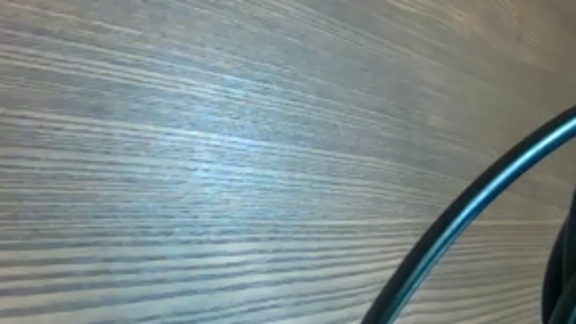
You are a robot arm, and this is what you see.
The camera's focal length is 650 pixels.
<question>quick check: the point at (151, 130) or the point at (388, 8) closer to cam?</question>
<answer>point at (151, 130)</answer>
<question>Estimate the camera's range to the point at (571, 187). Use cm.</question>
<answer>56.9</answer>
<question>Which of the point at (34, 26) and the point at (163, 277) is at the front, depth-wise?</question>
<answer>point at (34, 26)</answer>
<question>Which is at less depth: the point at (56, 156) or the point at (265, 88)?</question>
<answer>point at (56, 156)</answer>
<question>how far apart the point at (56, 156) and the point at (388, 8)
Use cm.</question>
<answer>19.7</answer>
